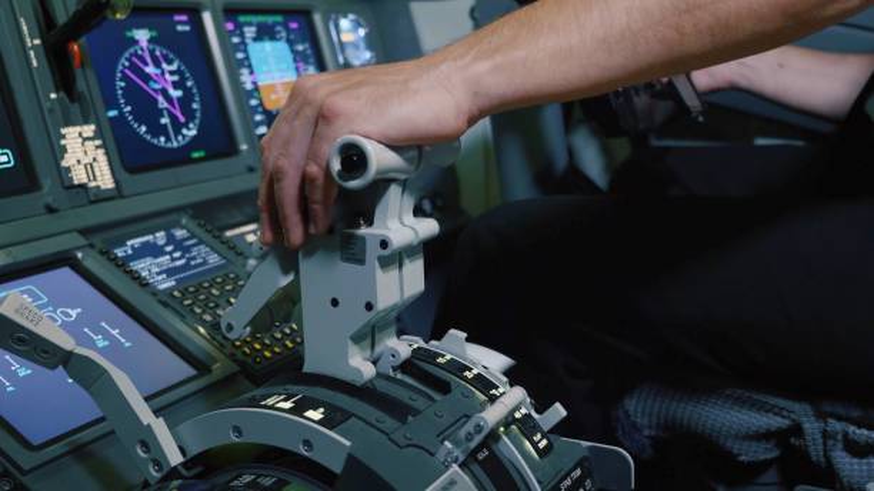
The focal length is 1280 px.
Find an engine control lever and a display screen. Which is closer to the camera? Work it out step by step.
Engine control lever: at (356, 261), depth ~ 96.4 cm
Display screen: at (160, 89), depth ~ 143.9 cm
Depths: 96.4 < 143.9
Closer: engine control lever
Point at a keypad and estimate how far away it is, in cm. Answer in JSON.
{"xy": [213, 310], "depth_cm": 129.3}
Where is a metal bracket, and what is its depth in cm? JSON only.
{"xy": [480, 427], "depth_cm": 89.9}
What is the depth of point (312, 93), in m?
0.963
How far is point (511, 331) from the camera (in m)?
1.262
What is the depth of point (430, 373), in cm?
99.7
